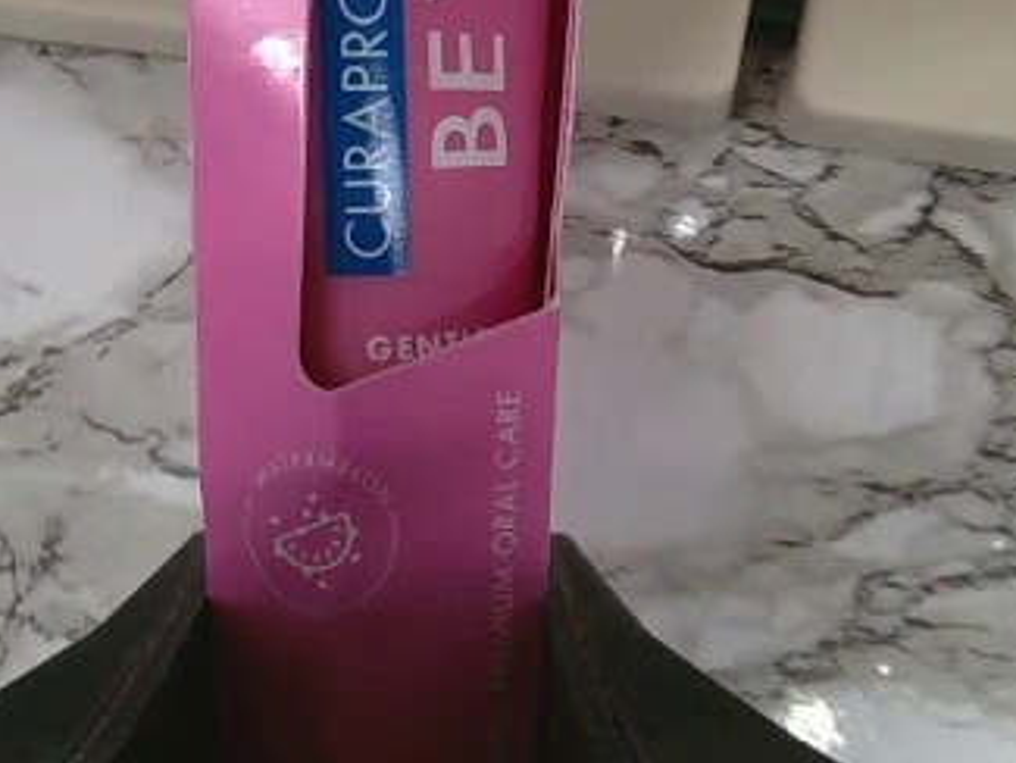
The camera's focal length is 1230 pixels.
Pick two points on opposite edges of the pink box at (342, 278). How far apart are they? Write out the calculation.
Real size: about 3.4 cm
Endpoints: (201, 278), (554, 278)
Apparent size = 554 - 201 = 353 px
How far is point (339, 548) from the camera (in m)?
0.116
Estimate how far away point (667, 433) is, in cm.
20.3
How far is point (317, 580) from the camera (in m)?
0.117
